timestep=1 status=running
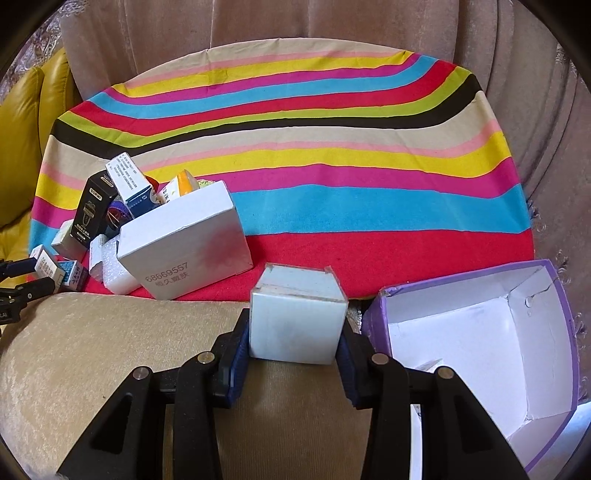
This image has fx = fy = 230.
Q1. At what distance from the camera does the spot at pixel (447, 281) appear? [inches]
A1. 7

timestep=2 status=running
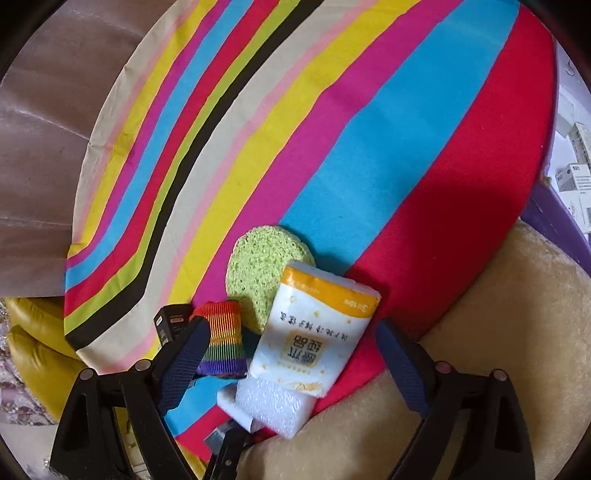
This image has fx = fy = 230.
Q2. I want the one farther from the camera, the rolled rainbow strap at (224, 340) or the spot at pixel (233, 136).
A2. spot at pixel (233, 136)

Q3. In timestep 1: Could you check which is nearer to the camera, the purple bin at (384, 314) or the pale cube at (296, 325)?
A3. pale cube

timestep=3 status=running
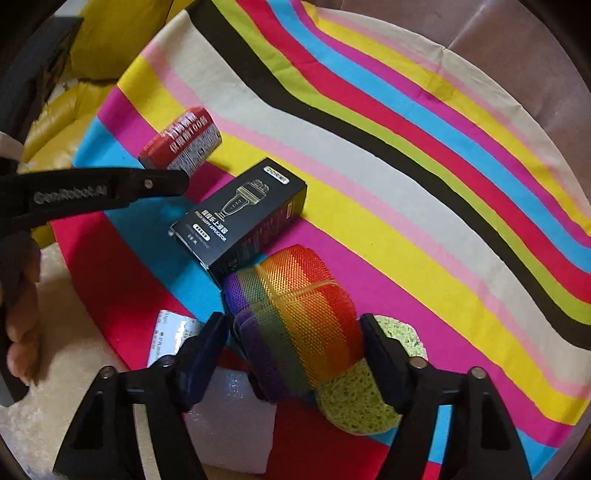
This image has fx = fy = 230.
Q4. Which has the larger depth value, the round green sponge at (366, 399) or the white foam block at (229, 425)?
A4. round green sponge

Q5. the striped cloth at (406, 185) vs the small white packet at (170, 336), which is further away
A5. striped cloth

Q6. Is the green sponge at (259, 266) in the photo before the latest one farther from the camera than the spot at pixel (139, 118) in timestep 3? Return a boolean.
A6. false

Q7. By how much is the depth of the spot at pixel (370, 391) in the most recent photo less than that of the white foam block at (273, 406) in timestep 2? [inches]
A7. 1

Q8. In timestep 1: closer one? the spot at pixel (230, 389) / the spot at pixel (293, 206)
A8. spot at pixel (230, 389)

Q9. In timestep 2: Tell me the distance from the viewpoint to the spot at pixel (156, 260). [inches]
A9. 12

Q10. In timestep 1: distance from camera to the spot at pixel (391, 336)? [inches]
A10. 10

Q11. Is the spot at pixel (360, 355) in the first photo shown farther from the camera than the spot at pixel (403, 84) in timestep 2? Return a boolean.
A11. false

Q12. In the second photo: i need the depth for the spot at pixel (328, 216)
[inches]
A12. 6

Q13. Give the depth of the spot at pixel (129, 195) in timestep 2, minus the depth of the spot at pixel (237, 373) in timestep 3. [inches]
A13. 11

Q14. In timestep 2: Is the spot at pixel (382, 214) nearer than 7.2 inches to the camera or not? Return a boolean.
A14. true

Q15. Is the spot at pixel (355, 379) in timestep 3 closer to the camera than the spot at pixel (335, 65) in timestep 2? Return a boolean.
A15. true

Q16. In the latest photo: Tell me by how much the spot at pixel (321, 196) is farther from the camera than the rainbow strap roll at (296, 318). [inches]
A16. 4

